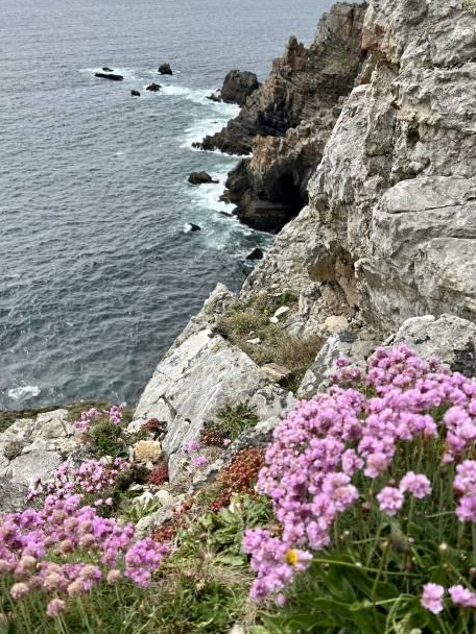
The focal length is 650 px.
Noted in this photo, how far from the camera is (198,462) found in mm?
10174

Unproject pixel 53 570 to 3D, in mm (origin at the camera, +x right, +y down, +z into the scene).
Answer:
(-1495, 2060, 5264)

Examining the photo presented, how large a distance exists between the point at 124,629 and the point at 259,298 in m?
19.1

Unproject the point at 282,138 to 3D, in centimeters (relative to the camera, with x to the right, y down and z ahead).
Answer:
(342, -1383, 4991)

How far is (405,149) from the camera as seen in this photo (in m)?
15.7

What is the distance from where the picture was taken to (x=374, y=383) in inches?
238

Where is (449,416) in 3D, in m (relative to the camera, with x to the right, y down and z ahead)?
(1.52, 0.71, 4.72)

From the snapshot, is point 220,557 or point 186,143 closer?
point 220,557

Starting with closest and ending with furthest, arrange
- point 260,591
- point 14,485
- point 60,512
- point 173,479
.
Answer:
1. point 260,591
2. point 60,512
3. point 173,479
4. point 14,485

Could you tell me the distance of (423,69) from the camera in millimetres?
15358

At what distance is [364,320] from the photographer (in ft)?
51.4

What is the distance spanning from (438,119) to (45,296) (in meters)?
29.6

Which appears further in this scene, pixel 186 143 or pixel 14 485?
pixel 186 143

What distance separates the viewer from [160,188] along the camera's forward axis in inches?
2103

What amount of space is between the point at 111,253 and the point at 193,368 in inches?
1145

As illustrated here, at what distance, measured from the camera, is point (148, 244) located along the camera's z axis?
149 feet

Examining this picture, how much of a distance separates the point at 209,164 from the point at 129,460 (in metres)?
46.9

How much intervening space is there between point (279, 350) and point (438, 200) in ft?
19.1

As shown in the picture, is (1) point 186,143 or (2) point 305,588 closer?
(2) point 305,588

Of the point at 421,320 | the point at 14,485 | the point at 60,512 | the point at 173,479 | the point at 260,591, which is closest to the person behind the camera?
the point at 260,591

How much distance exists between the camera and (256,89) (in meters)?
75.6

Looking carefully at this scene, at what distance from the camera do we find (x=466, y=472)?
163 inches

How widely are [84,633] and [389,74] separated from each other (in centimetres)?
1588
